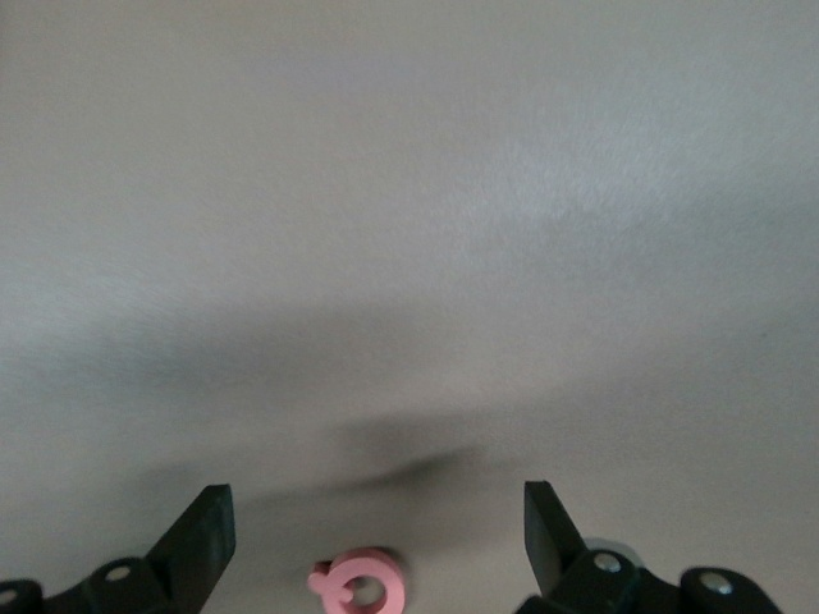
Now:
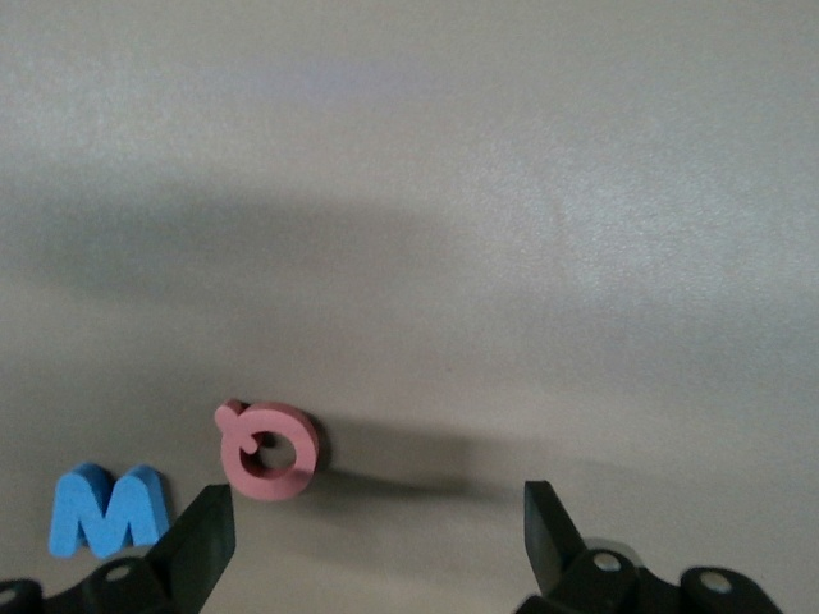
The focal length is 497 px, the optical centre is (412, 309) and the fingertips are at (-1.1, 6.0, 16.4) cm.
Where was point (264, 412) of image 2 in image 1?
[345, 563]
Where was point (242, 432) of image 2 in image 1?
[336, 588]
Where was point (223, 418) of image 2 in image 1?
[316, 583]
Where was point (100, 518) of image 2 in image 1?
out of view
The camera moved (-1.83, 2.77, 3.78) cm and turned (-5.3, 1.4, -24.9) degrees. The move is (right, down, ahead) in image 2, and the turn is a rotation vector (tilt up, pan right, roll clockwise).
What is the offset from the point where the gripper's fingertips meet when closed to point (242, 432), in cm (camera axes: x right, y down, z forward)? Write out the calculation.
Match in image 1: (336, 588)
Lens distortion: small
Corrected for the turn = (336, 588) rotated by (5.3, -1.4, 24.9) degrees = (230, 476)
Shift in y = 476 - 432 = 44 px
Pixels from centre = 476 - 309 = 167 px
Depth = (focal length * move down - pixels from centre * move ahead) / shift = (497 * 2.77 - 167 * 3.78) / 44 = (1376.69 - 631.26) / 44 = 745.43 / 44 = 16.9 cm
Right of the camera = (x - centre x) * depth / focal length = (242 - 412) * 16.9 / 497 = -5.8 cm
Down from the camera = (y - centre y) * depth / focal length = (432 - 309) * 16.9 / 497 = 4.2 cm
Offset = (right, down, depth) - fingertips = (-5.8, 4.2, 16.9) - (-1.1, 6.0, 16.4) = (-4.7, -1.8, 0.5) cm
If I closed now, would that point be between the fingertips? maybe
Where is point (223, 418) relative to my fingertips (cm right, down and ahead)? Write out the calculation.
Match in image 1: (316, 583)
Lens distortion: small
Corrected for the turn = (316, 583) rotated by (5.3, -1.4, 24.9) degrees = (214, 464)
Shift in y = 464 - 418 = 46 px
Pixels from centre = 464 - 309 = 155 px
Depth = (focal length * move down - pixels from centre * move ahead) / shift = (497 * 2.77 - 155 * 3.78) / 46 = (1376.69 - 585.9) / 46 = 790.79 / 46 = 17.2 cm
Right of the camera = (x - centre x) * depth / focal length = (223 - 412) * 17.2 / 497 = -6.5 cm
Down from the camera = (y - centre y) * depth / focal length = (418 - 309) * 17.2 / 497 = 3.8 cm
Offset = (right, down, depth) - fingertips = (-6.5, 3.8, 17.2) - (-1.1, 6.0, 16.4) = (-5.4, -2.2, 0.8) cm
If I closed now, would that point be between the fingertips? no
